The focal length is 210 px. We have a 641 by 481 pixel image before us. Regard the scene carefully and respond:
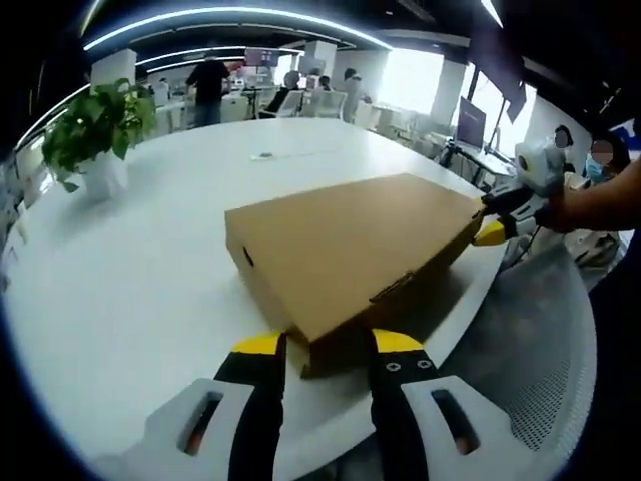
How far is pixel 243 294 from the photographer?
227 mm

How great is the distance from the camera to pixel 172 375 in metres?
0.133

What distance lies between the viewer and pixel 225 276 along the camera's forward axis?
0.787 ft

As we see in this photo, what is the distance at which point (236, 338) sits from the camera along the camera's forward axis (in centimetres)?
18.5

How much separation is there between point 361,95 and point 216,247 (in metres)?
3.894

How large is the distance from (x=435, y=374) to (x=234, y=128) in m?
1.017

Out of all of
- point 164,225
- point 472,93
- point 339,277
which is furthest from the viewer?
point 472,93

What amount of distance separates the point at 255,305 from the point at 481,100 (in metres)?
5.051

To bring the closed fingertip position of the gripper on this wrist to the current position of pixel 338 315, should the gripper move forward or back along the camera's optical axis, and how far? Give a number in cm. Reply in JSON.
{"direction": "back", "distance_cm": 2.3}

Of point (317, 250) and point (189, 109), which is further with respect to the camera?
point (189, 109)

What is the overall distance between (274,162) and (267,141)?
20.6 centimetres

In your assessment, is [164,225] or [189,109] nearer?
[164,225]

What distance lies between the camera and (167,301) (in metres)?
0.192

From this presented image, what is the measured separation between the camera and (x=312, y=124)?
96.4cm

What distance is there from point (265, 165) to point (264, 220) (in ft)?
1.266

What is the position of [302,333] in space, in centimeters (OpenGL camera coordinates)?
(-1.2, -4.5, -9.3)

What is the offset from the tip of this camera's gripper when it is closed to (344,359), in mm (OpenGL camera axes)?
(18, -71, -64)

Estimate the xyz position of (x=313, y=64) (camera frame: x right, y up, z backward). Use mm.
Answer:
(-257, 3108, -2832)

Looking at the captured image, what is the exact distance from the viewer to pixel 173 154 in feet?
1.704

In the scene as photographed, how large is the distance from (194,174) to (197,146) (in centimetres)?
26.1

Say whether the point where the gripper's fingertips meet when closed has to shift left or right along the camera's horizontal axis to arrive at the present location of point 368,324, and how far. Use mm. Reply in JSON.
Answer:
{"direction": "right", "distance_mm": 26}

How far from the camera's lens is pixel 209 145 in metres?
0.594

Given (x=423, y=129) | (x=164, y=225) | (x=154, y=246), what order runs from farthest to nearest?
(x=423, y=129) → (x=164, y=225) → (x=154, y=246)

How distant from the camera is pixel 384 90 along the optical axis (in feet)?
13.820

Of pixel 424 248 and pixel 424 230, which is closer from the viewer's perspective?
pixel 424 248

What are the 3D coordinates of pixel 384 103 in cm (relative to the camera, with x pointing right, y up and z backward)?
(138.5, 335.1, -435.9)

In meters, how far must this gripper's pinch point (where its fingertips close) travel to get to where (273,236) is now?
0.068
